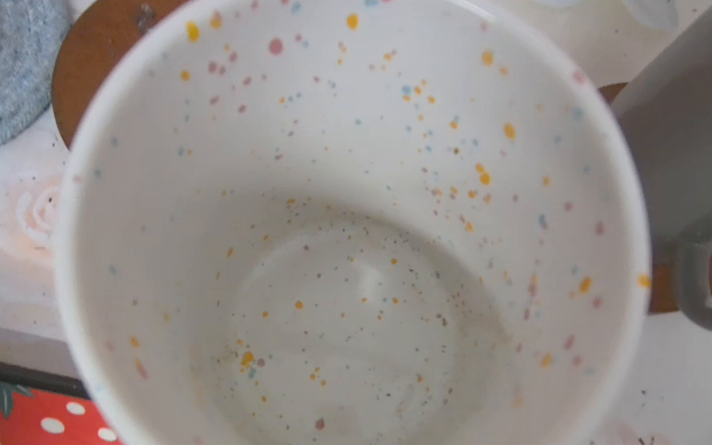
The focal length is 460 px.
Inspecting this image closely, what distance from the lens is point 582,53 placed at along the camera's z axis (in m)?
0.265

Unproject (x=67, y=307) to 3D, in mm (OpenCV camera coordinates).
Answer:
(-40, 11, 62)

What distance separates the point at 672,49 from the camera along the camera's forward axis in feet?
0.601

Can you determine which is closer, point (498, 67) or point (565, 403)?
point (565, 403)

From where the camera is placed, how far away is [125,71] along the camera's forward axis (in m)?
0.078

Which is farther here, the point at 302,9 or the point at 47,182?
the point at 47,182

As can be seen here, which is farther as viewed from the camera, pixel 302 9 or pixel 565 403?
pixel 302 9

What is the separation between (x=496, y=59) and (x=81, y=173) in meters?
0.073

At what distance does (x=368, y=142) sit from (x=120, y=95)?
5.6cm

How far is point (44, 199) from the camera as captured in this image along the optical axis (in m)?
0.207

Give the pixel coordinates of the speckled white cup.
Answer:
(341, 254)

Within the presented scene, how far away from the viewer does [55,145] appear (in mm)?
215

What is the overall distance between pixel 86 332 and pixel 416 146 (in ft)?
0.259

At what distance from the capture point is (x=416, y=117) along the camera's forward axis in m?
0.107

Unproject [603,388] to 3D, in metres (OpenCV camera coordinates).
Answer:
(0.035, 0.022, 0.063)

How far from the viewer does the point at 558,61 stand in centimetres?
8.4

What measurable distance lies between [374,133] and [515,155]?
33mm

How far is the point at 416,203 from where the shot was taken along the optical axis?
0.423 feet
